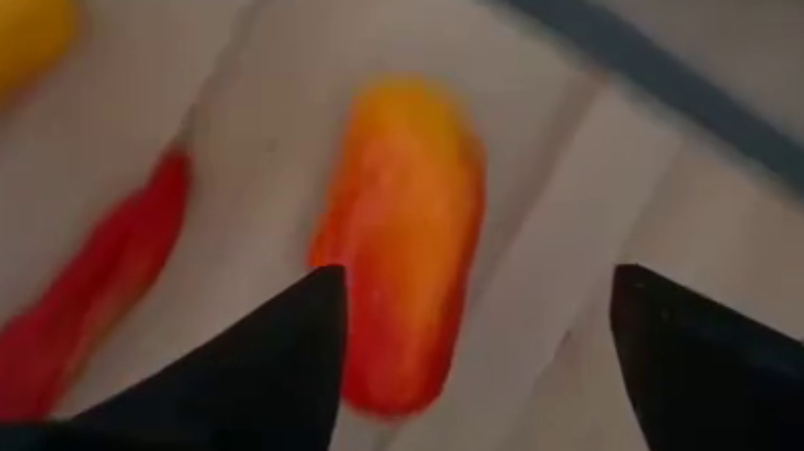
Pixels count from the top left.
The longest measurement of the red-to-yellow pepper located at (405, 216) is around 5 in.
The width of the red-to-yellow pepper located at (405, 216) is 2 in.
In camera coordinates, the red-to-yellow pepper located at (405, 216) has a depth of 8 in.
